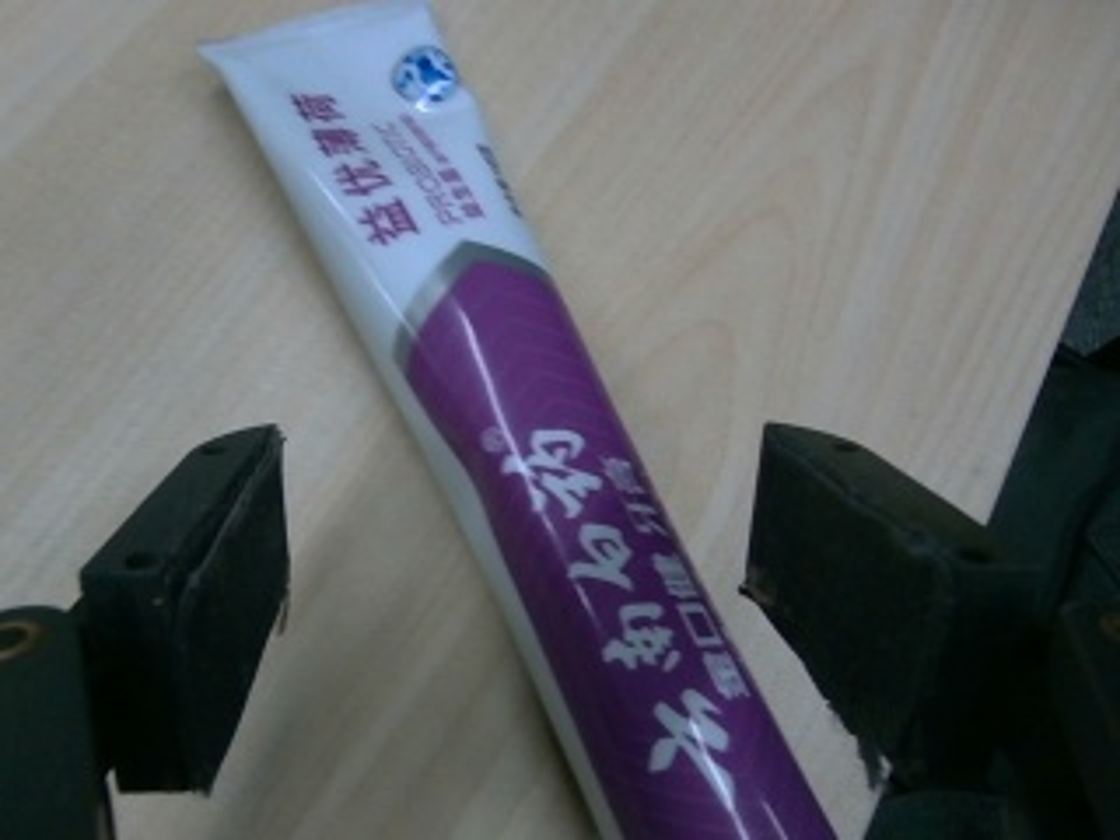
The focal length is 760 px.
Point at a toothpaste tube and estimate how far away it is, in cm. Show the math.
Position in the image: (355, 103)
Endpoints: (438, 481), (603, 396)
Size in pixels = √((603 − 438)² + (481 − 396)²) = 186 px
Real size ≈ 3.0 cm
Distance from the camera = focal length × real size / size in pixels = 760 × 3.0 / 186 = 12.3 cm
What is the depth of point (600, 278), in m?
0.149
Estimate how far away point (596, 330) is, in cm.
14.5
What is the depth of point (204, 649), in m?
0.070
